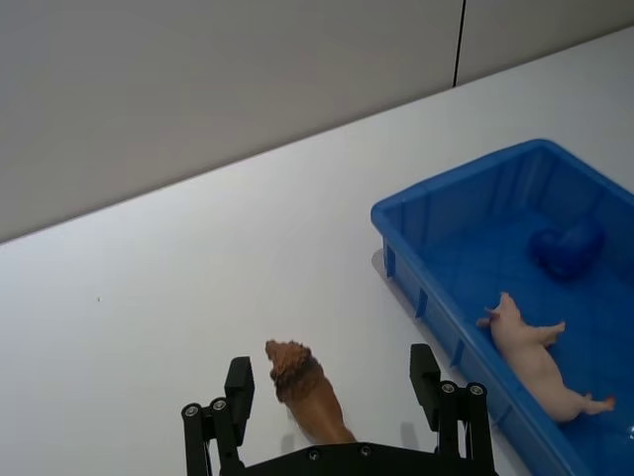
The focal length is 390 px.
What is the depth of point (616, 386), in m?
0.26
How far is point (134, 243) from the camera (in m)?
0.39
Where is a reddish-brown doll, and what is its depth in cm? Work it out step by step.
Location: (302, 390)
Edge pixels: (283, 404), (330, 383)
Size in pixels = sqrt((330 - 283)**2 + (404 - 383)**2) = 51 px
Actual size ~ 3.1 cm
Distance from the camera = focal length * actual size / size in pixels = 390 * 3.1 / 51 = 23.7 cm
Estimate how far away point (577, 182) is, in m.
0.32
